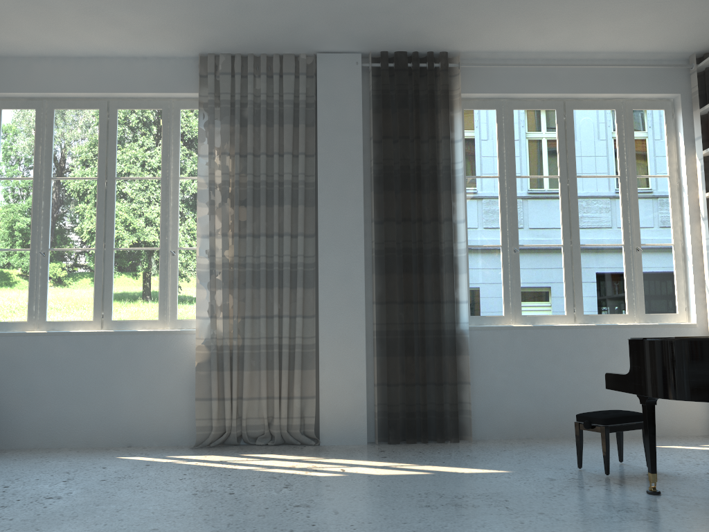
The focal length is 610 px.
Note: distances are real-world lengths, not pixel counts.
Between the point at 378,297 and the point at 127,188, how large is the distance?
91.3 inches

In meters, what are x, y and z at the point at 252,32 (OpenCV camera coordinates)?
(-0.80, -1.89, 4.81)

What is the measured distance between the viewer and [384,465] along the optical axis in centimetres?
405

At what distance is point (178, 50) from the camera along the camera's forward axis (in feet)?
16.7

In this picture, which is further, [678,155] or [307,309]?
[678,155]

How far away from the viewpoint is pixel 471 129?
5365 millimetres

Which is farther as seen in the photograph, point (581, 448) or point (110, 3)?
point (110, 3)

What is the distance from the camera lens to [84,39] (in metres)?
4.90

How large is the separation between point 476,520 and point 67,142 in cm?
445

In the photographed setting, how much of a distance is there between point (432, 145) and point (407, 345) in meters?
1.66

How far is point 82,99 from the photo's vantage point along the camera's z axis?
5.28 meters

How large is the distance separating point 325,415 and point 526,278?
206 centimetres

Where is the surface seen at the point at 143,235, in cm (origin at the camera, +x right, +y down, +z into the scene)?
(-177, -32, 517)

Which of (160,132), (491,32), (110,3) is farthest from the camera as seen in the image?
(160,132)

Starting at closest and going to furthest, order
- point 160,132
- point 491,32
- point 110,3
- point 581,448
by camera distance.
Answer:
point 581,448 → point 110,3 → point 491,32 → point 160,132

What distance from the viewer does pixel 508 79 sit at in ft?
17.4

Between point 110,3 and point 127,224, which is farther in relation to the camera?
point 127,224

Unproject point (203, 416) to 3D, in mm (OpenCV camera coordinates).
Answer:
(-1178, 1117, 4803)

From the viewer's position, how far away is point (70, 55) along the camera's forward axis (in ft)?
17.0

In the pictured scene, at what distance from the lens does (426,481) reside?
141 inches

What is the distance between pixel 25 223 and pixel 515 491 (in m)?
4.35

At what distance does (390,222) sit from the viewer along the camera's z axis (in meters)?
5.01

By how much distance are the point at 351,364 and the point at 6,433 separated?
2784mm
